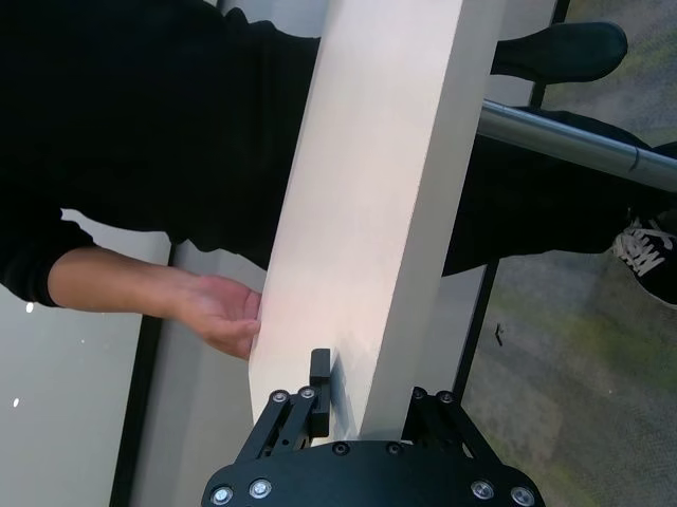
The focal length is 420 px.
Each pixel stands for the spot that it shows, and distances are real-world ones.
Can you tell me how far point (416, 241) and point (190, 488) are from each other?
4.624ft

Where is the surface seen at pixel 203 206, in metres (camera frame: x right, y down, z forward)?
(-0.174, -0.069, 0.555)

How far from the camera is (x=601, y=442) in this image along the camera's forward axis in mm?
855

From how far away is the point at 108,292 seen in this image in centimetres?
51.8

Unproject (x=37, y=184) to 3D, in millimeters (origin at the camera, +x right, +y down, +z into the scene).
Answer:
(-377, -94, 523)

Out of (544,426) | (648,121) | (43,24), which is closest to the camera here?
(43,24)

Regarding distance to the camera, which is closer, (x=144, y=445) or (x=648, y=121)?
(x=648, y=121)

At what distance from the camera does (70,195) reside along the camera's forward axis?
0.54 metres

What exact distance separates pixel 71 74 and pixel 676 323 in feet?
3.39

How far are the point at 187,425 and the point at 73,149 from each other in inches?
38.25

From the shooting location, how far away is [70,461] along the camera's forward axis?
3.764 feet

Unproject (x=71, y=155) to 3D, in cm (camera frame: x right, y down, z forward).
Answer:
(-31.6, -12.3, 49.6)

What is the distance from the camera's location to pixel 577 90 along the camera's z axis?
1102 mm

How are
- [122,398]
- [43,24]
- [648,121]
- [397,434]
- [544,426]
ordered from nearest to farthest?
[397,434] < [43,24] < [648,121] < [544,426] < [122,398]

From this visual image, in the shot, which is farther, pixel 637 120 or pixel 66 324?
pixel 66 324

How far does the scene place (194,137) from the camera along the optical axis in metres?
0.51

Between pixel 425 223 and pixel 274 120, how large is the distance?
45.0 centimetres

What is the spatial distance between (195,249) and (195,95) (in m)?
0.71

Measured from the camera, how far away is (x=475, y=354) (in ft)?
4.28

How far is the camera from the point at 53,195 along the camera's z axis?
54.4 cm

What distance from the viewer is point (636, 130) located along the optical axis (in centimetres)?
91.4

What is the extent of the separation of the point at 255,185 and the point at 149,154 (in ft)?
0.44

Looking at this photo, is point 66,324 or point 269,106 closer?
point 269,106
